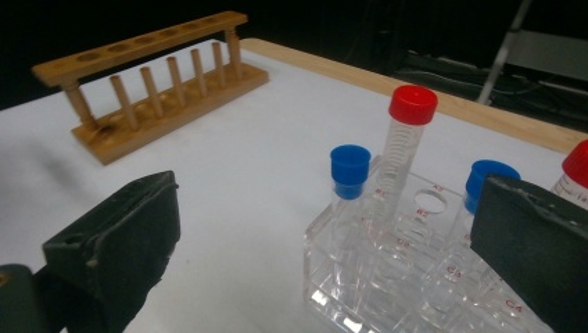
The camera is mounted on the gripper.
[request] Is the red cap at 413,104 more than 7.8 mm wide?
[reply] Yes
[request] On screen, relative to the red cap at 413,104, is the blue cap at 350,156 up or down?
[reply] Down
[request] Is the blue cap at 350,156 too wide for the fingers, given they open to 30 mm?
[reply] No
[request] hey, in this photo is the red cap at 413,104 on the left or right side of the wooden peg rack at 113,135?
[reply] Right
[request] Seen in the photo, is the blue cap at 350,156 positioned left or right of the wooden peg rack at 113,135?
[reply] Right
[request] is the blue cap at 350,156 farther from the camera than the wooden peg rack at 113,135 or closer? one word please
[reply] Closer
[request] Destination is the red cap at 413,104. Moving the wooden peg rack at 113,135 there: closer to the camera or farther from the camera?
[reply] Closer
